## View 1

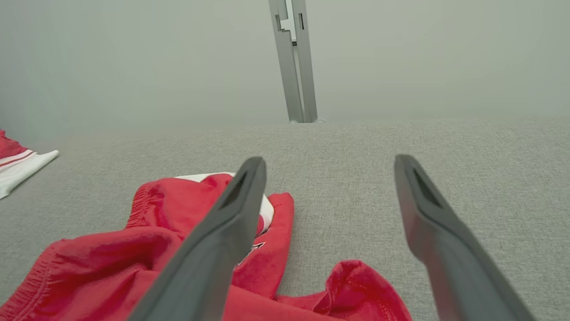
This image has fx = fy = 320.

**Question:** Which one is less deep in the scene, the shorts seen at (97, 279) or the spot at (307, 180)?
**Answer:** The shorts seen at (97, 279).

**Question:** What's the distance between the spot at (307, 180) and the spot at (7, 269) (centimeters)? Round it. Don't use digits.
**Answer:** Twenty-nine centimetres.

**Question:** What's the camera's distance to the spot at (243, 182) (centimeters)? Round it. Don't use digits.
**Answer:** Ten centimetres.

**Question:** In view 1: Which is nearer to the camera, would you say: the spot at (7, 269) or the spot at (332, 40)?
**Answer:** The spot at (7, 269).

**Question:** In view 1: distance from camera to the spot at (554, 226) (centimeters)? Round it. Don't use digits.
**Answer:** Twenty-five centimetres.

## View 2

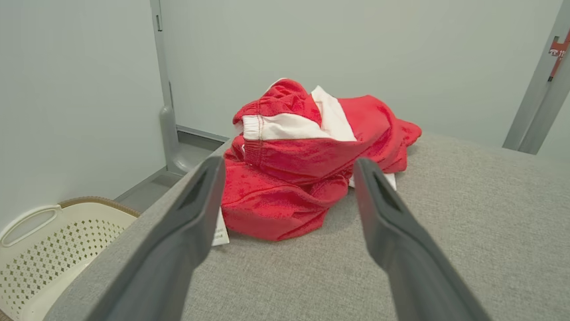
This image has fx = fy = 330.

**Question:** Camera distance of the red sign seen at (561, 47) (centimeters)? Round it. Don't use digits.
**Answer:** Sixty-three centimetres.

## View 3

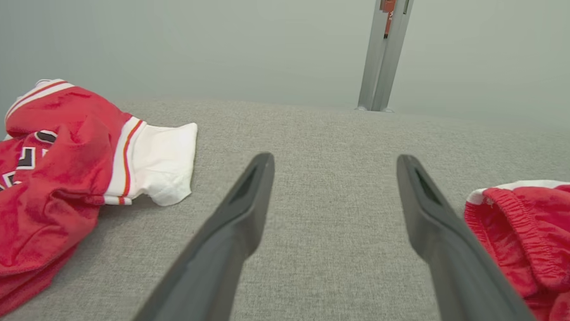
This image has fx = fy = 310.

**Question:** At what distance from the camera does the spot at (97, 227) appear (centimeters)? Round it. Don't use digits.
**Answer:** Twenty-four centimetres.

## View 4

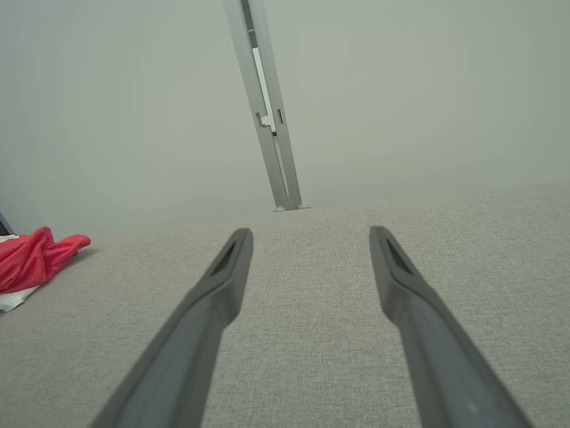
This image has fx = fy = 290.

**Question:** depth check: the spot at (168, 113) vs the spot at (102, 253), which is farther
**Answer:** The spot at (168, 113).

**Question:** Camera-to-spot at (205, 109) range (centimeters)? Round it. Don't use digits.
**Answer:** Seventy-four centimetres.

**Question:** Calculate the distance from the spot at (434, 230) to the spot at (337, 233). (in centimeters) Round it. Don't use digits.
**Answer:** Twelve centimetres.

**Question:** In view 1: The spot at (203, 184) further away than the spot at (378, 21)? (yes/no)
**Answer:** No.

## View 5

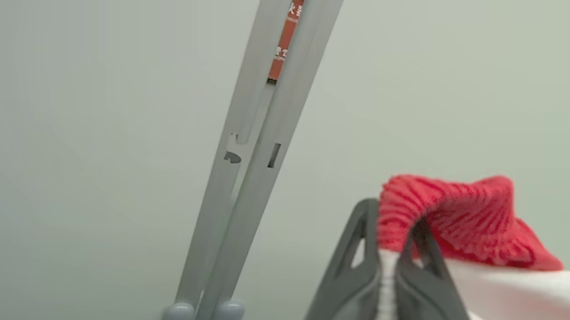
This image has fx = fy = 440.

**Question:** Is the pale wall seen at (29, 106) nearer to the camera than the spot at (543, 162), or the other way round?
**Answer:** The pale wall seen at (29, 106).

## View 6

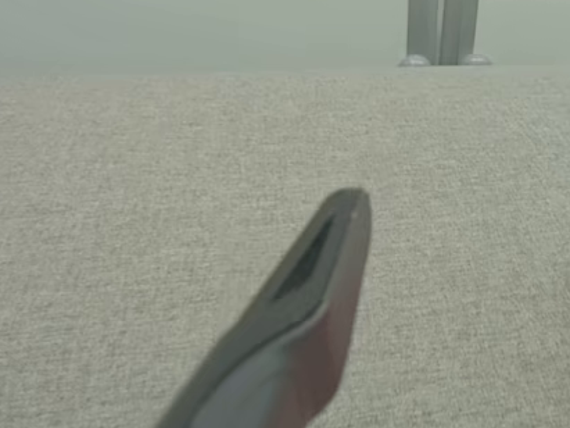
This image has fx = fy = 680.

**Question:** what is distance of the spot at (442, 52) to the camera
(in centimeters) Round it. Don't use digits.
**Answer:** Seventy-two centimetres.

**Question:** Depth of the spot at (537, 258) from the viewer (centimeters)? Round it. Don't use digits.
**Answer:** Twenty-six centimetres.

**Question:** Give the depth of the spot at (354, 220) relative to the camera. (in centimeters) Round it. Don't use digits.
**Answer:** Ten centimetres.

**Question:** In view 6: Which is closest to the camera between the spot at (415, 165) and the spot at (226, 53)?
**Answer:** The spot at (415, 165).

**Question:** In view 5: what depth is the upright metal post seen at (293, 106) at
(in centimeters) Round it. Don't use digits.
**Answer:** Fifty-three centimetres.

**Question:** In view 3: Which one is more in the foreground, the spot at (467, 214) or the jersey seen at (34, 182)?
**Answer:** The jersey seen at (34, 182).

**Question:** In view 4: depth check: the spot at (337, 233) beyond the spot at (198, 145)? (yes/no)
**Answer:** No.

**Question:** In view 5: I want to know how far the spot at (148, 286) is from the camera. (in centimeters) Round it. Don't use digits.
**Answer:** Sixty centimetres.

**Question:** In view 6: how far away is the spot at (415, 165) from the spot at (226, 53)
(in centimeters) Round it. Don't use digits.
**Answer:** Forty-four centimetres.

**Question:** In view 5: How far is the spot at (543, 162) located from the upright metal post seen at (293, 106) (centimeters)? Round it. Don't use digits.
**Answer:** Forty-six centimetres.

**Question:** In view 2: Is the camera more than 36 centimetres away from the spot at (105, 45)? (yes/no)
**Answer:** Yes.

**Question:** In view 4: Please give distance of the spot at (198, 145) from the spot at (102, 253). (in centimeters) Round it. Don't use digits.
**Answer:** Thirty-nine centimetres.

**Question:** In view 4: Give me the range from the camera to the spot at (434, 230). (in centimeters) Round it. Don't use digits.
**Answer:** Thirty-six centimetres.

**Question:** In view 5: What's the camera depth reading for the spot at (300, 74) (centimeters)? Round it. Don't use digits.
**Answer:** Fifty-one centimetres.

